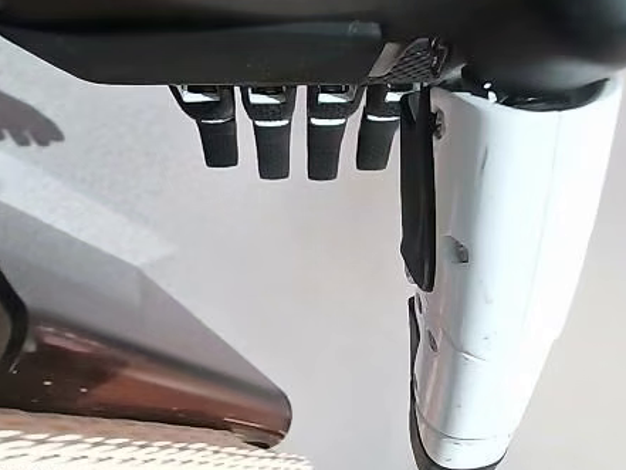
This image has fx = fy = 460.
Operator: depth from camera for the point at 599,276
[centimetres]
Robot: Estimated at 136.1 cm.
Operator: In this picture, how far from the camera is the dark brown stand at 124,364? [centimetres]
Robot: Approximately 31.0 cm.
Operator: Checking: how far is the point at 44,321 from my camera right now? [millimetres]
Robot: 269 mm or so.
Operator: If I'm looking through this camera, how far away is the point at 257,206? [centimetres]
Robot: 83.8 cm from the camera.
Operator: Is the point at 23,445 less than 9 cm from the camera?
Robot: no
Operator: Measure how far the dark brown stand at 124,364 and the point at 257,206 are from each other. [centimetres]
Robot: Approximately 54.7 cm.
